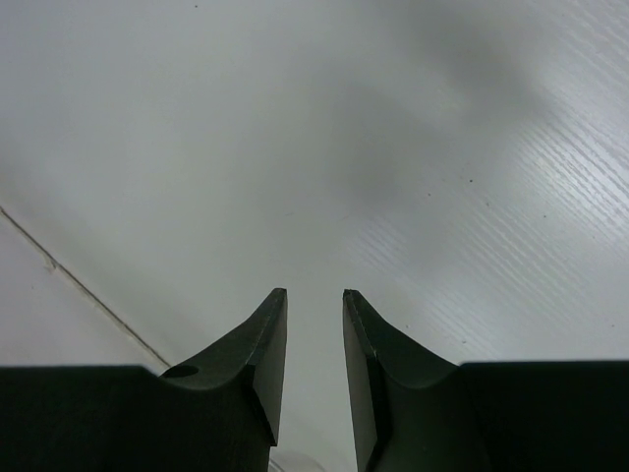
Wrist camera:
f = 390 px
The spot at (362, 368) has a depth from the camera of 8.8 cm.
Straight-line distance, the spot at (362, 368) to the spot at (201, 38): 26.6 cm.
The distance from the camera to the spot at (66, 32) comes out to 30.9 cm.
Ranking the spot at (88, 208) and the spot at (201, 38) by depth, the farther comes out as the spot at (88, 208).
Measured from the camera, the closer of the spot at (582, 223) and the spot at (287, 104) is the spot at (582, 223).
